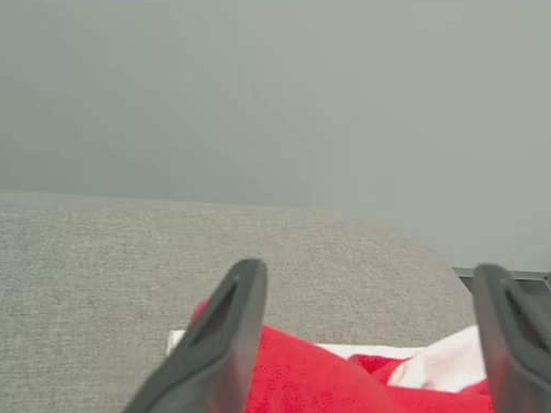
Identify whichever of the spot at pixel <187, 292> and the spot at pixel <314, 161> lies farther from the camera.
the spot at pixel <314, 161>
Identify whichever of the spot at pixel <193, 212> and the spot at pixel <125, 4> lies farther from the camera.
the spot at pixel <125, 4>
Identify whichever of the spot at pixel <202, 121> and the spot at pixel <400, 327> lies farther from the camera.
the spot at pixel <202, 121>
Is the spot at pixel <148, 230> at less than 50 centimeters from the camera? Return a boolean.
true
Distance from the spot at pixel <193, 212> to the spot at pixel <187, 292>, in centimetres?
about 8.5 centimeters
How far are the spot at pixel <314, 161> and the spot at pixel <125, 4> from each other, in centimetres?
about 26.6 centimeters
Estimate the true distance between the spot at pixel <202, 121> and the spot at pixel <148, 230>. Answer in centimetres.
about 31.1 centimeters
